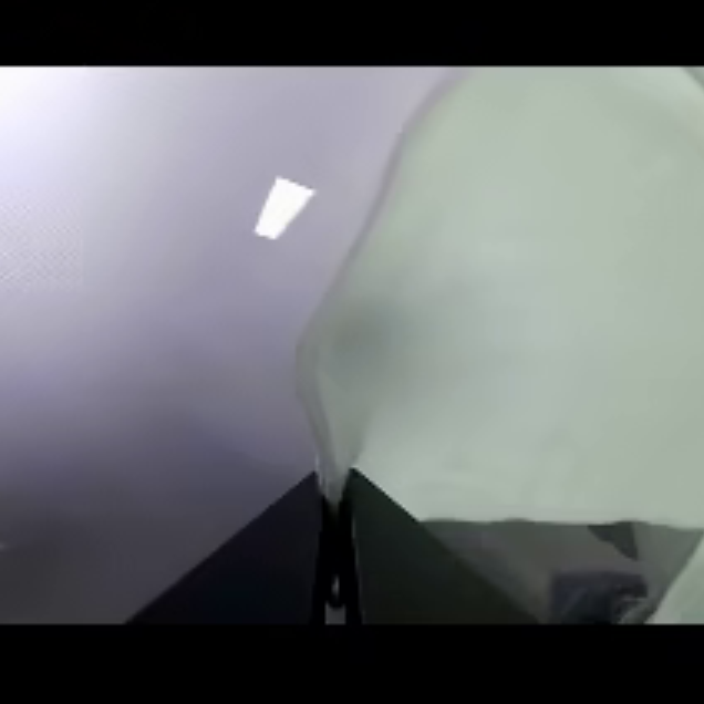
Measured from the camera, the spot at 101,234 is 148 mm away.
Measured point to point, the spot at 24,184 and the spot at 107,327 are 34 mm apart.
Measured from the camera, the closer of the spot at 24,184 and the spot at 300,174 is the spot at 24,184.
